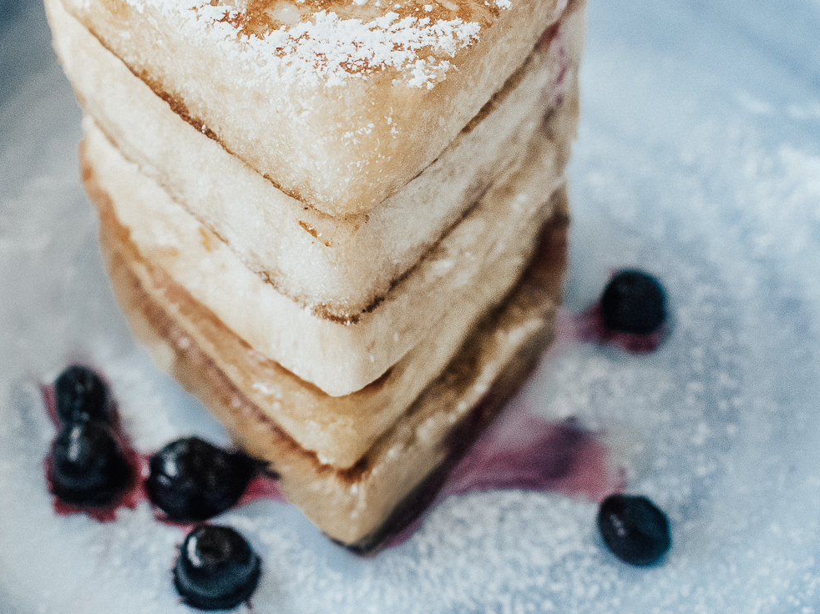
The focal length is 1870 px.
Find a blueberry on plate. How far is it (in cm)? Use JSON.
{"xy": [198, 479], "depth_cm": 26.8}
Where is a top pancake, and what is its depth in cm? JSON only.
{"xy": [326, 22], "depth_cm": 23.3}
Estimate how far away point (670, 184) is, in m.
0.324
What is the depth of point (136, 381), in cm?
28.8
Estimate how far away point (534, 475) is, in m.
0.281
